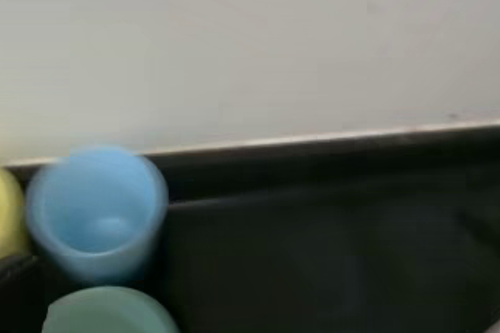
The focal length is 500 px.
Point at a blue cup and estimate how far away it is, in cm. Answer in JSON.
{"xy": [95, 214], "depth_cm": 33.4}
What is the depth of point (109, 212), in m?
0.34
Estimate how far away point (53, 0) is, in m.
0.26
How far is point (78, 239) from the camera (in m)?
0.33
